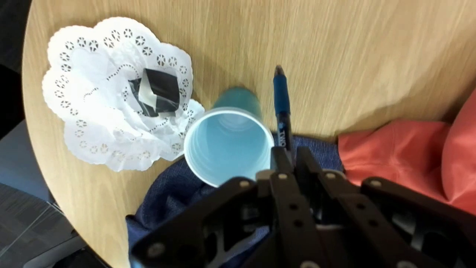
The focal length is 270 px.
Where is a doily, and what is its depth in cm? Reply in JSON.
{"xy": [92, 118], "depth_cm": 39.9}
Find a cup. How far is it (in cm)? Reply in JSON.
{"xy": [241, 100], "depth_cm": 32.0}
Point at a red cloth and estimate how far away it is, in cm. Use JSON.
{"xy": [401, 152], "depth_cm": 37.9}
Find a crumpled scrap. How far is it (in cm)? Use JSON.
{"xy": [161, 91], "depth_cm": 34.0}
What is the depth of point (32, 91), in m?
0.39
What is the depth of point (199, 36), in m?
0.35
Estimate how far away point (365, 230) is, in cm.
8.5
